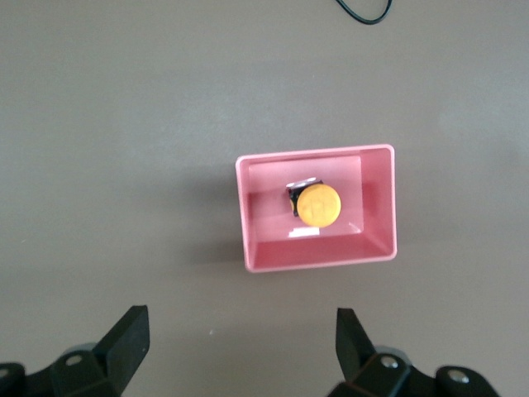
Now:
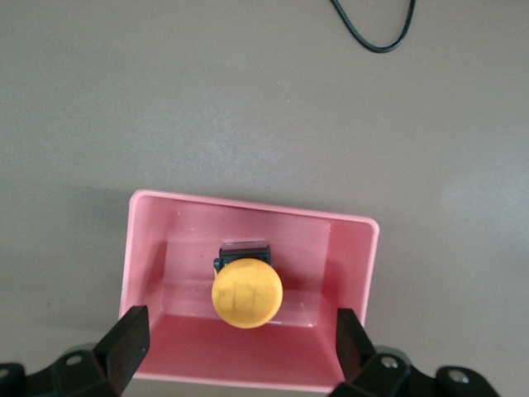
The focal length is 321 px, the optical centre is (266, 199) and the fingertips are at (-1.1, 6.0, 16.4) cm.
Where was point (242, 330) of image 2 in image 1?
[315, 239]
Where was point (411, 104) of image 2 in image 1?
[403, 57]
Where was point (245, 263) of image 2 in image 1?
[314, 187]
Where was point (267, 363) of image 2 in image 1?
[337, 253]
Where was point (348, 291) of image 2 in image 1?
[381, 200]
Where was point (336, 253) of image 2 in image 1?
[368, 176]
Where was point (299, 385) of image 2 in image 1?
[362, 259]
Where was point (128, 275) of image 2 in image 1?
[244, 211]
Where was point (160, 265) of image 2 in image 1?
[250, 210]
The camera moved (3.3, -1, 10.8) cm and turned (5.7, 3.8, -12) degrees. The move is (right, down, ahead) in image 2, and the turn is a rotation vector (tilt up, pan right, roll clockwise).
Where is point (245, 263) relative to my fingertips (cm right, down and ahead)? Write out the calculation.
Same point in image 1: (314, 187)
Lens distortion: small
With the camera's turn undone = (314, 187) rotated by (-5.7, -3.8, 12) degrees = (291, 227)
Disparity in x = 291 − 245 = 46 px
Pixels from centre = 291 − 266 = 25 px
Depth = (focal length × move right − pixels from centre × move ahead) ÷ disparity = (321 × 3.3 − 25 × 10.8) ÷ 46 = (1059.3 − 270) ÷ 46 = 789.3 ÷ 46 = 17.2 cm
Right of the camera = (x − centre x) × depth ÷ focal length = (245 − 266) × 17.2 ÷ 321 = -1.1 cm
Down from the camera = (y − centre y) × depth ÷ focal length = (263 − 199) × 17.2 ÷ 321 = 3.4 cm
From the fingertips = (right, down, depth) − fingertips = (-1.1, 3.4, 17.2) − (-1.1, 6.0, 16.4) = (0.0, -2.6, 0.8) cm
Would the fingertips close on that exact spot? no
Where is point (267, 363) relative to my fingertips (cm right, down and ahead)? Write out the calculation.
Same point in image 1: (337, 253)
Lens distortion: small
With the camera's turn undone = (337, 253) rotated by (-5.7, -3.8, 12) degrees = (300, 297)
Disparity in y = 297 − 363 = -66 px
Pixels from centre = 297 − 199 = 98 px
Depth = (focal length × move down − pixels from centre × move ahead) ÷ disparity = (321 × (-1) − 98 × 10.8) ÷ (-66) = (-321 − 1058.4) ÷ (-66) = -1379.4 ÷ (-66) = 20.9 cm
Right of the camera = (x − centre x) × depth ÷ focal length = (267 − 266) × 20.9 ÷ 321 = 0.1 cm
Down from the camera = (y − centre y) × depth ÷ focal length = (363 − 199) × 20.9 ÷ 321 = 10.7 cm
From the fingertips = (right, down, depth) − fingertips = (0.1, 10.7, 20.9) − (-1.1, 6.0, 16.4) = (1.2, 4.7, 4.5) cm
Would the fingertips close on that exact spot? no
